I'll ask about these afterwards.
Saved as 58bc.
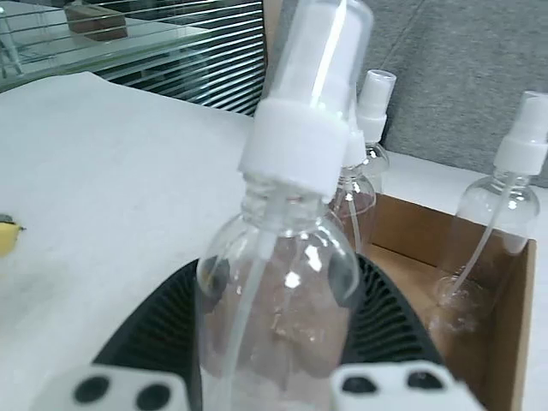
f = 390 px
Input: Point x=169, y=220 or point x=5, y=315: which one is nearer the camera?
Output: Point x=5, y=315.
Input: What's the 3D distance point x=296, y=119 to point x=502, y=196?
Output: 20.0cm.
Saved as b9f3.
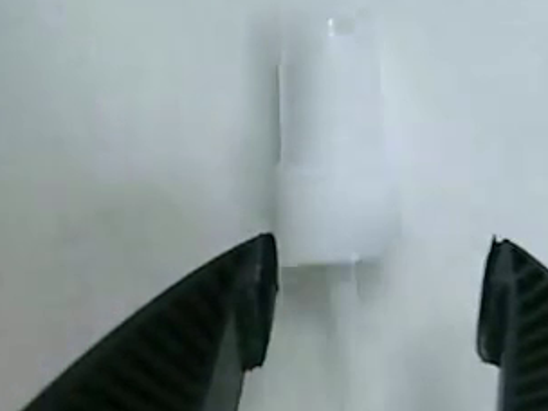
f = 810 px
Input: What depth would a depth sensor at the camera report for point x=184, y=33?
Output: 17.0cm.
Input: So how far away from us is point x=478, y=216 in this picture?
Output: 15.9cm.
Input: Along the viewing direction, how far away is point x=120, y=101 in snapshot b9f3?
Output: 17.3cm.
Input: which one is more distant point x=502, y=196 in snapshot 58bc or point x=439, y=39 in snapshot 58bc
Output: Point x=439, y=39 in snapshot 58bc.
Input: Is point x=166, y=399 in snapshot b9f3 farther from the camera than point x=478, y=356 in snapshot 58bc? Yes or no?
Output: No.
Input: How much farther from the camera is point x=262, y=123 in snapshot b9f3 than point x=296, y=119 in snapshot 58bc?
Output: 8.9cm.
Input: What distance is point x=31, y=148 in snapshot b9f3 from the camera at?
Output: 17.7cm.
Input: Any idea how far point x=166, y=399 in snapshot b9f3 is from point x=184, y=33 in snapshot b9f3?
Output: 9.1cm.
